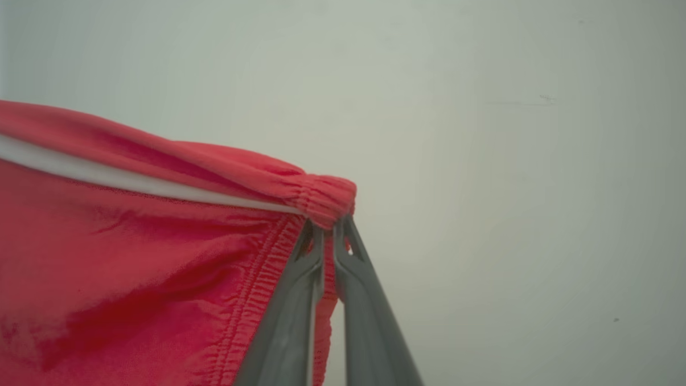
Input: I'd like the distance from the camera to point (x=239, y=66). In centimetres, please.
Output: It's about 54 cm away.
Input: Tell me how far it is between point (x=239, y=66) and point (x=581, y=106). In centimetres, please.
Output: About 60 cm.
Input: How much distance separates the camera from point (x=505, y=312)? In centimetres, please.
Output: That's 45 cm.
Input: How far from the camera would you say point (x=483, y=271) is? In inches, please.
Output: Around 18 in.
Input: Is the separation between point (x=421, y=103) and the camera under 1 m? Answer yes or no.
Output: yes
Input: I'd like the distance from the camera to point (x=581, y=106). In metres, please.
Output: 0.45 m or so.
